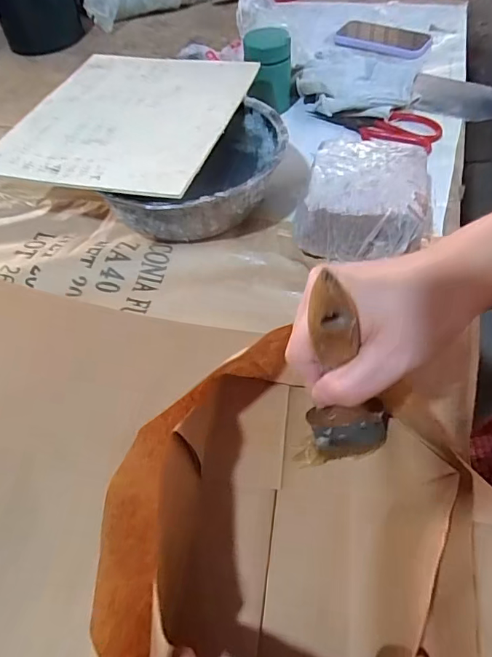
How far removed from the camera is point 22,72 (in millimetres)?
818

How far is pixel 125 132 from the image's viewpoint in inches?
19.66

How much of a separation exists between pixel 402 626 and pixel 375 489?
0.079 meters

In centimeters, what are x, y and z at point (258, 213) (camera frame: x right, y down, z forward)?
(1.3, -12.8, 50.6)

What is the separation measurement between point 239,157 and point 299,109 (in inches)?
7.96

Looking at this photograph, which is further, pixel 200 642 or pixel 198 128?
pixel 198 128

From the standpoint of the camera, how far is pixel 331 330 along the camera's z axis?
218 mm

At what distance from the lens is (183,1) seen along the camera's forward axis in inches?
37.63

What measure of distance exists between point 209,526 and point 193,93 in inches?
18.62

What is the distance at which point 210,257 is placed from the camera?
470 mm

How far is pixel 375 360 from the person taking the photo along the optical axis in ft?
0.733

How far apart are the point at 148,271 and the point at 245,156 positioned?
17.8 centimetres

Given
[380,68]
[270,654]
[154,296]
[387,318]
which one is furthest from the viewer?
[380,68]

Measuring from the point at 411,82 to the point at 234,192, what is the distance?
14.78 inches

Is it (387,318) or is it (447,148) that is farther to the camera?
(447,148)

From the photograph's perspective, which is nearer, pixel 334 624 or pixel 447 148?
pixel 334 624

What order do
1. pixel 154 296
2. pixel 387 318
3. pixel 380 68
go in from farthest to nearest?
pixel 380 68 → pixel 154 296 → pixel 387 318

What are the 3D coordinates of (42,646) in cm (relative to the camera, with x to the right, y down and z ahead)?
(-11.4, 17.9, 25.6)

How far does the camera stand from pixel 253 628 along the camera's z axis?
10.12 inches

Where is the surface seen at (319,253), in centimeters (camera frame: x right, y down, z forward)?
(7.4, -7.4, 45.4)

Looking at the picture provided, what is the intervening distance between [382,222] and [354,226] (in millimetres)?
25

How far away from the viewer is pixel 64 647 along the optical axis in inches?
10.06

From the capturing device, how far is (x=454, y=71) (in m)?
0.682
